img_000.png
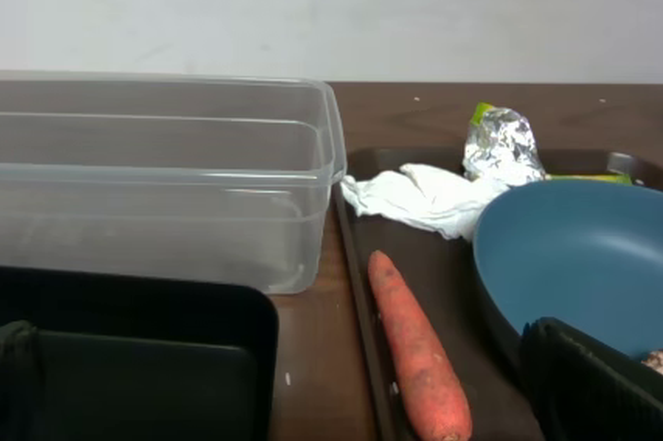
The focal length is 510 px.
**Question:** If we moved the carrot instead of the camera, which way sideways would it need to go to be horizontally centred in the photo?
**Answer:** left

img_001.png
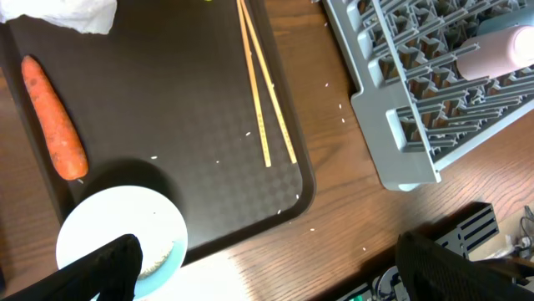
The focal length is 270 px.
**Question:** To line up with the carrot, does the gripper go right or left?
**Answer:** left

